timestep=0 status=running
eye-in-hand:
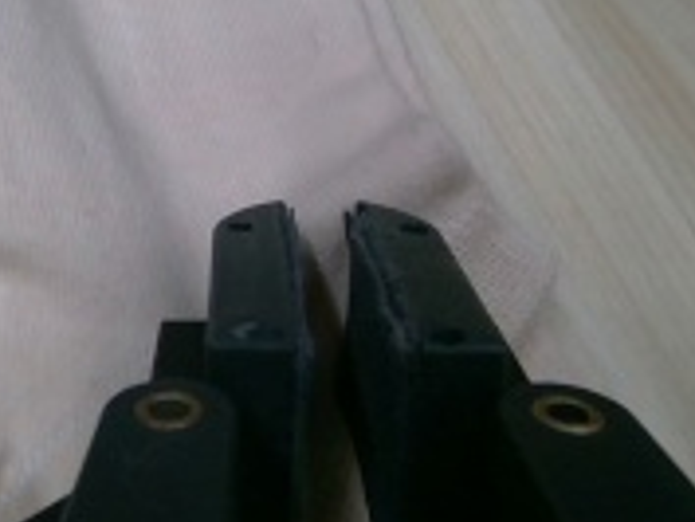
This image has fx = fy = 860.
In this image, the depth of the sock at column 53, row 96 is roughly 0.098 metres.
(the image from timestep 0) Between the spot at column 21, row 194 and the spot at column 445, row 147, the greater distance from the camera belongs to the spot at column 445, row 147.
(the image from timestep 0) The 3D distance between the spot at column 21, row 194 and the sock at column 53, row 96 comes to 0.014 metres.
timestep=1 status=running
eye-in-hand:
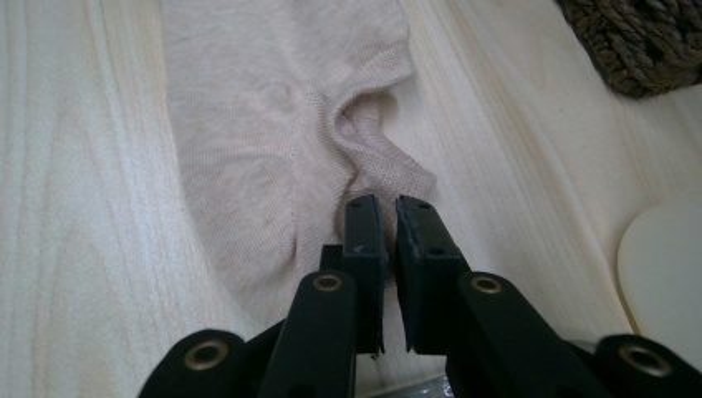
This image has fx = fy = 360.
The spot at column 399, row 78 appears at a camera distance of 0.130 metres.
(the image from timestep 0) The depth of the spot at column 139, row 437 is 0.063 metres.
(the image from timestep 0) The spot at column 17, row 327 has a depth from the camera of 0.088 metres.
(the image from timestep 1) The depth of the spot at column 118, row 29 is 0.128 metres.
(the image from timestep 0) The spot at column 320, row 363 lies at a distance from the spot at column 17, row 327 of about 0.033 metres.
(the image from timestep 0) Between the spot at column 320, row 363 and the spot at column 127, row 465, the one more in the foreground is the spot at column 127, row 465.
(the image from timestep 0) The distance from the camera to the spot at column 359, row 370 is 0.087 metres.
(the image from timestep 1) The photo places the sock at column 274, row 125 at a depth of 0.123 metres.
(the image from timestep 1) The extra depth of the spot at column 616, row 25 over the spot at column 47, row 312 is 0.032 metres.
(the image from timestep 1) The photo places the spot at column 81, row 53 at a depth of 0.123 metres.
